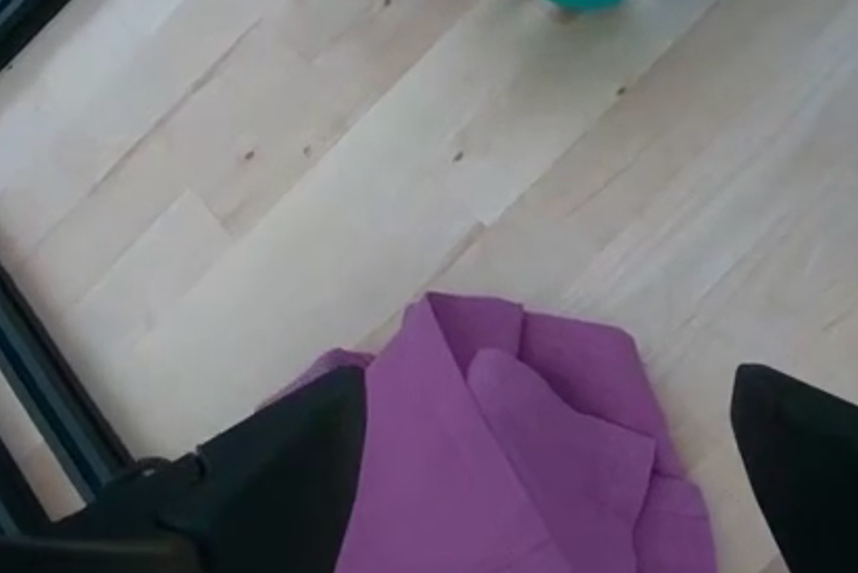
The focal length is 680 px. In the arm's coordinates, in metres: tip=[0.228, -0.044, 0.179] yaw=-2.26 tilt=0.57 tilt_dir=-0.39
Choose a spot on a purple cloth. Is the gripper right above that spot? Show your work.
Purple cloth: pixel (519, 453)
Going straight down, the gripper lands at: (598, 409)
Offset right in the image ≈ -0.026 m
Offset up in the image ≈ -0.016 m
Image right, in the arm's axes = (cos(yaw), sin(yaw)) = (cos(-2.26), sin(-2.26)) = (-0.636, -0.772)
Image up, in the arm's axes = (-sin(yaw), cos(yaw)) = (0.772, -0.636)
Move = offset right × image right + offset up × image up = -0.026 × (-0.636, -0.772) + (-0.016) × (0.772, -0.636) = (0.004, 0.030) m
Target = tip + move = (0.228, -0.044) + (0.004, 0.030) = (0.232, -0.014) m
Length of the move = √(0.004² + 0.030²) = 0.030 m
Lined up (within 0.02 m)? 0.030 ≥ 0.02, so no
